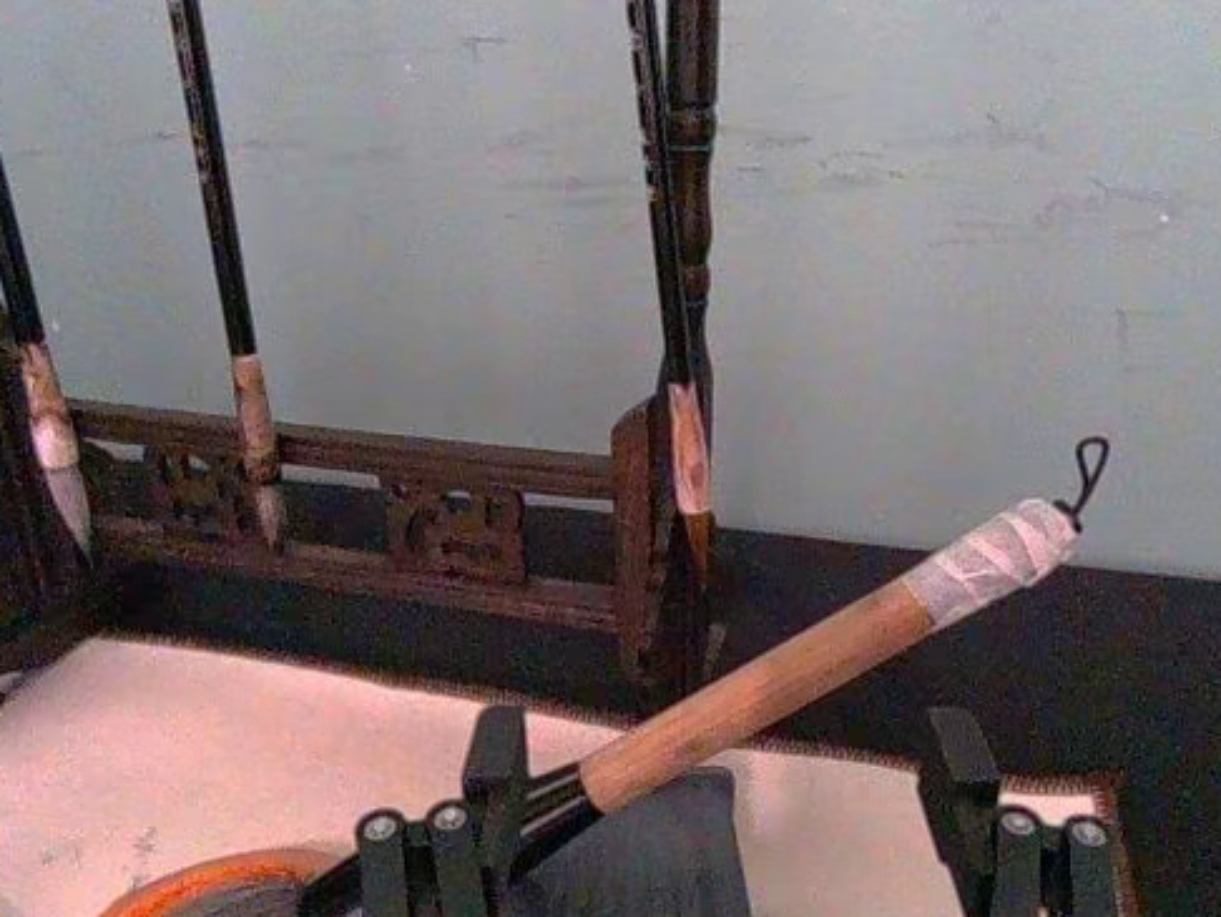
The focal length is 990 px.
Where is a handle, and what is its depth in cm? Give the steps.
Position in the image: (1028, 538)
Edge pixels: (584, 784), (1070, 519)
Size in the image = √((1070 - 584)² + (784 - 519)²) = 554 px
True size ≈ 11.6 cm
Distance from the camera = focal length · true size / size in the image = 990 · 11.6 / 554 = 20.7 cm
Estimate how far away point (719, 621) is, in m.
0.40
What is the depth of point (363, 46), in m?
0.43
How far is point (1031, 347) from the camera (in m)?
0.41
